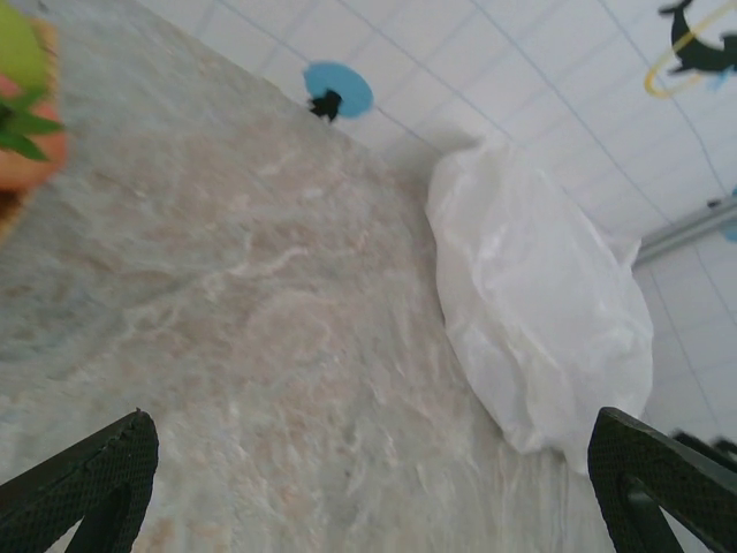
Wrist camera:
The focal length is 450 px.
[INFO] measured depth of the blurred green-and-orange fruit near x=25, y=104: 18.8 cm
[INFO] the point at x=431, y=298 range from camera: 50.8 cm
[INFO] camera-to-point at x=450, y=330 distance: 49.1 cm
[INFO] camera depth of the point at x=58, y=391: 23.3 cm
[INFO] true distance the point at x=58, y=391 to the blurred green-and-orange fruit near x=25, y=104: 14.1 cm
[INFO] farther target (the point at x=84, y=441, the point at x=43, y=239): the point at x=43, y=239
